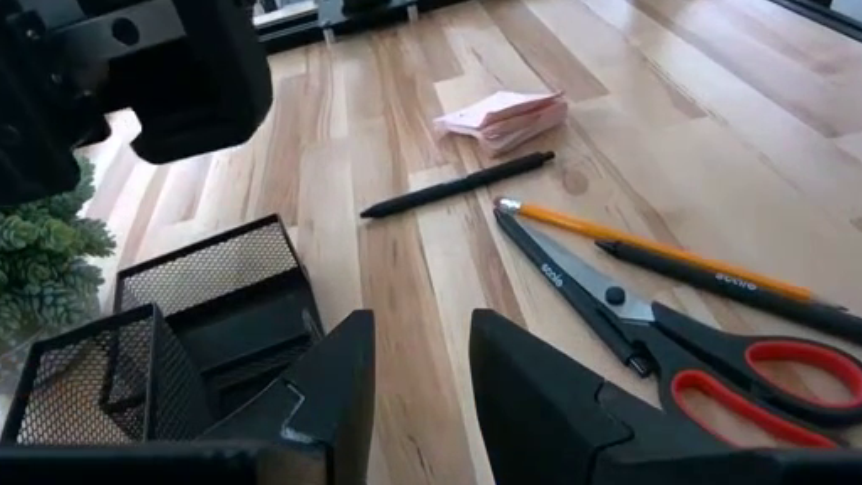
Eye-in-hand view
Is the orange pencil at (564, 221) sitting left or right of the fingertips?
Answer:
Right
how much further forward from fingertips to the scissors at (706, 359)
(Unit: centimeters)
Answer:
11.8 cm
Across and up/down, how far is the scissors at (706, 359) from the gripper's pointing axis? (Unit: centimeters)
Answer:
Right 13.7 cm, down 7.9 cm
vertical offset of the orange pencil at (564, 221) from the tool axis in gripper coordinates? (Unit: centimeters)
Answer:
Down 4.6 cm
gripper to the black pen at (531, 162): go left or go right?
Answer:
Right
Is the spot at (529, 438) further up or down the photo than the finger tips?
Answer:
Down
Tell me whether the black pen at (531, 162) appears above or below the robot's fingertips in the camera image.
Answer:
Above
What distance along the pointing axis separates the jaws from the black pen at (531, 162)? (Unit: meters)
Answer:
0.288 m
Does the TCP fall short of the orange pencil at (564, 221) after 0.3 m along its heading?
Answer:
No
